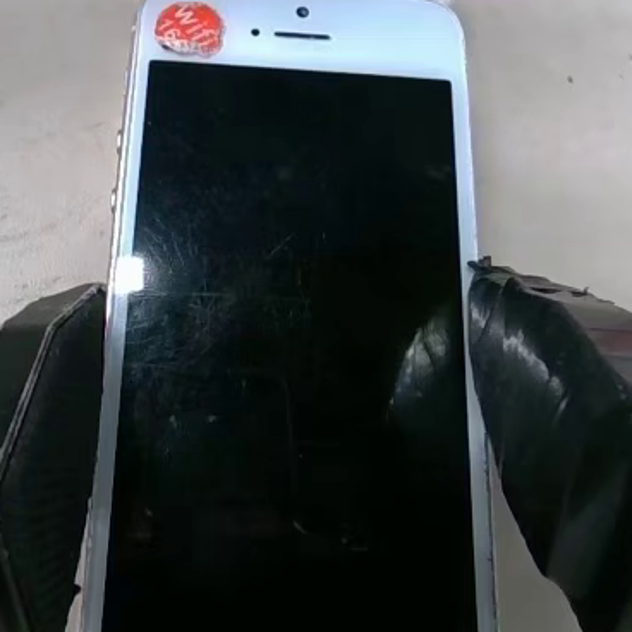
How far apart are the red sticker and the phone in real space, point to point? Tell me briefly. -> Approximately 0.055 m.
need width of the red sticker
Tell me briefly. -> 0.011 m wide.
